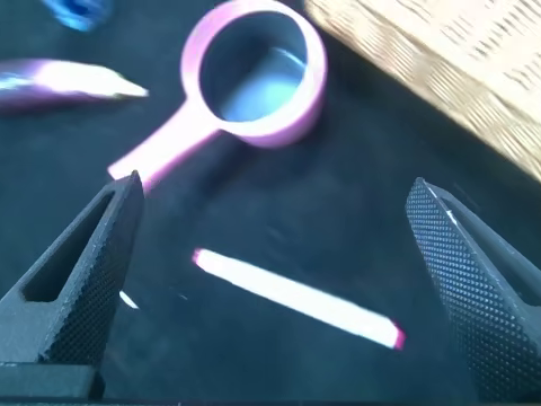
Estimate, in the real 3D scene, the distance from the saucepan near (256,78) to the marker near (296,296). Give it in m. 0.171
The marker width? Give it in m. 0.020
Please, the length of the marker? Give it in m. 0.165
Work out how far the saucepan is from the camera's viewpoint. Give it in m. 0.290
